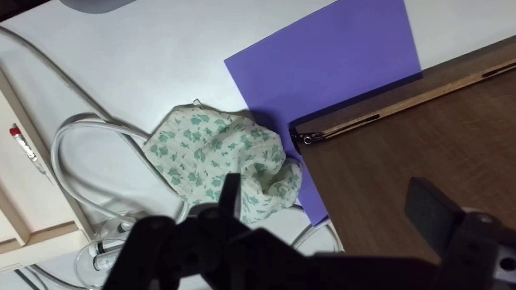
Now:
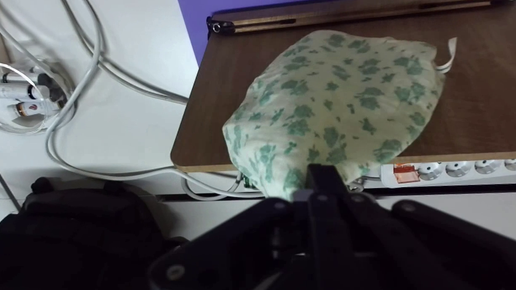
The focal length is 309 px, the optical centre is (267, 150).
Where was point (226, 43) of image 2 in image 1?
[322, 152]
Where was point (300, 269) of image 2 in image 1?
on the gripper
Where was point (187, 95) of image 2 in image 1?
hidden
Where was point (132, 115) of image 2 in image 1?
hidden
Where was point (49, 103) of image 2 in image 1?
hidden
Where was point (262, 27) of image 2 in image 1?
[349, 127]
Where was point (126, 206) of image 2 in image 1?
out of view
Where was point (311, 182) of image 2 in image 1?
on the gripper
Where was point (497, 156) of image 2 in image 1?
out of view
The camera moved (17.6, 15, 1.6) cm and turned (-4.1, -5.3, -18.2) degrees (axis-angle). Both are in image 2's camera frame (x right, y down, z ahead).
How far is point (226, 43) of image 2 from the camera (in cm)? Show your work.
Match in image 1: (322, 152)
Lens distortion: small
With the camera's turn undone = (322, 152) rotated by (4.1, 5.3, 18.2) degrees = (352, 152)
Disparity in x = 352 - 226 = 126 px
Pixels from centre = 352 - 267 = 85 px
Depth = (focal length * move right - pixels from centre * move ahead) / disparity = (309 * 17.6 - 85 * 1.6) / 126 = (5438.4 - 136) / 126 = 5302.4 / 126 = 42.1 cm
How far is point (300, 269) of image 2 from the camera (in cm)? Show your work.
Match in image 1: it moves with the camera, so can't triangulate
Depth ~ 9.0 cm
